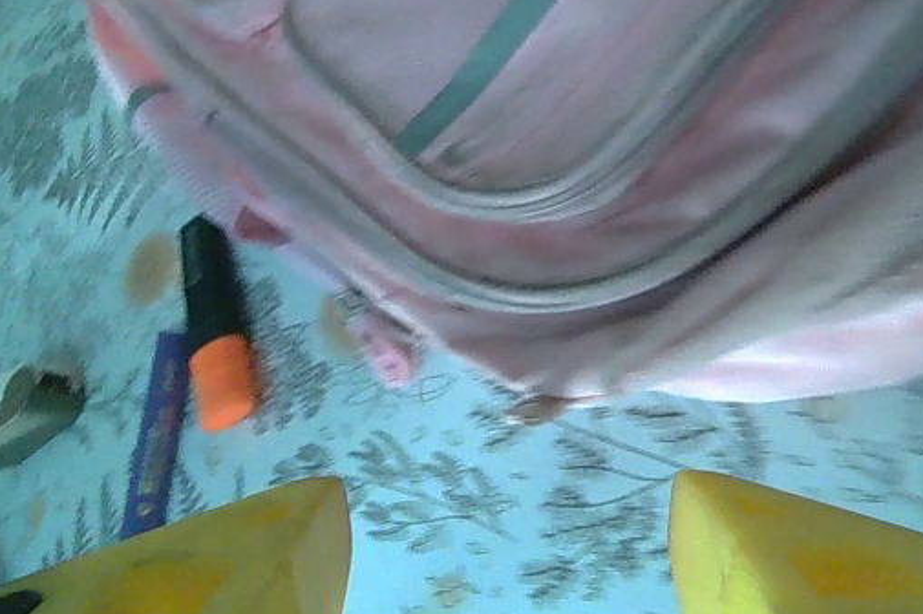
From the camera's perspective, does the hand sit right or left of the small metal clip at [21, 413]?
right

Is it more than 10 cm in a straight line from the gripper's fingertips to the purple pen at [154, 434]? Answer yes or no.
yes

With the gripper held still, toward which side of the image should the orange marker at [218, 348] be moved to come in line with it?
right

